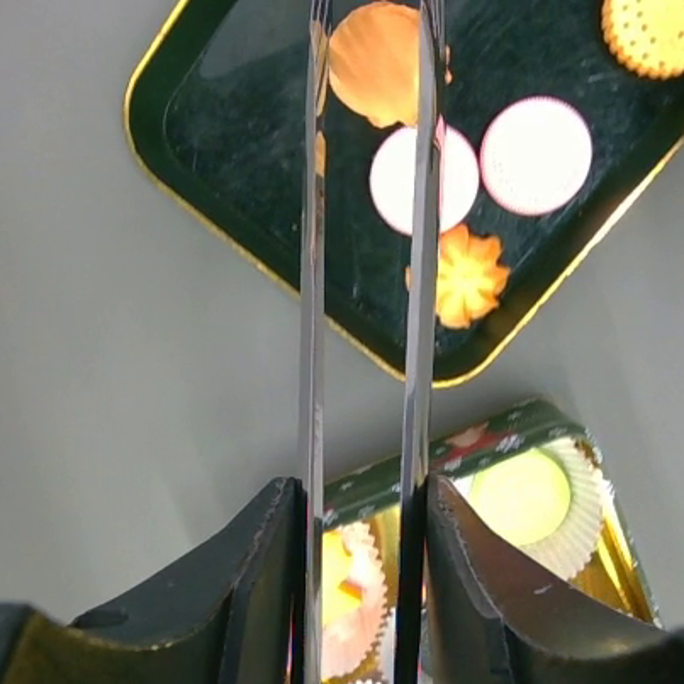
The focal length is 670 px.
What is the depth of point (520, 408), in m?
0.30
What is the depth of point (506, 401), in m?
0.31
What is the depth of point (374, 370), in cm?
30.6
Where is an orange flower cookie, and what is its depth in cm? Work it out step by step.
Location: (472, 275)
Edges: (469, 324), (476, 236)
Size in the image = sqrt((476 - 469)**2 + (324 - 236)**2) = 88 px
Actual size ~ 3.7 cm
Distance from the camera = focal length * actual size / size in the image = 670 * 3.7 / 88 = 28.2 cm
